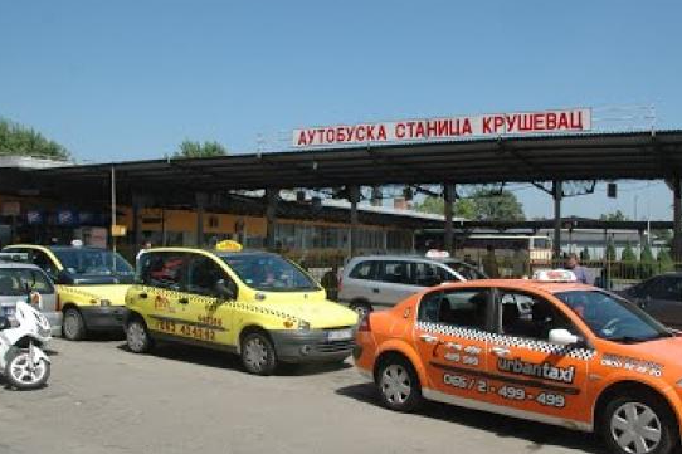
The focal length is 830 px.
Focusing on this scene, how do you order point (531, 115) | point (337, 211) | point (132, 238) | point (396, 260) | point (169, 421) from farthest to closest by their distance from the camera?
point (337, 211) → point (132, 238) → point (531, 115) → point (396, 260) → point (169, 421)

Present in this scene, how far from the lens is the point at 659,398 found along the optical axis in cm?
699

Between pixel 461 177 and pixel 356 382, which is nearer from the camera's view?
pixel 356 382

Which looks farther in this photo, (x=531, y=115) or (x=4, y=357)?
(x=531, y=115)

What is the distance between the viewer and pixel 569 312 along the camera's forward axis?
7.85 m

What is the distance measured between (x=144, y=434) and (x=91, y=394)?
241cm

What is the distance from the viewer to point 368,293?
17.0 m

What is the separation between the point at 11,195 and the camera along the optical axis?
127 feet

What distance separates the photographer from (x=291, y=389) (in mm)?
10692

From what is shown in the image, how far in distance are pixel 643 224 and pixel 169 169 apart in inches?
1626

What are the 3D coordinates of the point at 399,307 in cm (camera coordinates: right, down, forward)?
(67, 92, 943)

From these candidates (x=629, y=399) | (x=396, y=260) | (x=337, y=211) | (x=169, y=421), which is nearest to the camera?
(x=629, y=399)

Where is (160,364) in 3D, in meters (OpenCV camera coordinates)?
(-2.73, 2.07, 12.76)

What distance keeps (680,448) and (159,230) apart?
41359mm

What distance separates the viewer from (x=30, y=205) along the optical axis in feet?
131

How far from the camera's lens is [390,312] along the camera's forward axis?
31.2 feet

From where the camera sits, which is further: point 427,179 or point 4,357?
point 427,179

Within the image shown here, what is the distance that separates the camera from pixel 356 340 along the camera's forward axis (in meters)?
9.72

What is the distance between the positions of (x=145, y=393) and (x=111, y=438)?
92.0 inches

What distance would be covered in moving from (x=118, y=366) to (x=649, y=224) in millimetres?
57550

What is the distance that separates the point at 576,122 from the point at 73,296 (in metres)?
16.8

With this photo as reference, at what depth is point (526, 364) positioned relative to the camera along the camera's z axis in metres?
7.89

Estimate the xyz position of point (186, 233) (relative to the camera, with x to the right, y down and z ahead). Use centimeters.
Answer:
(-901, 36, 4914)
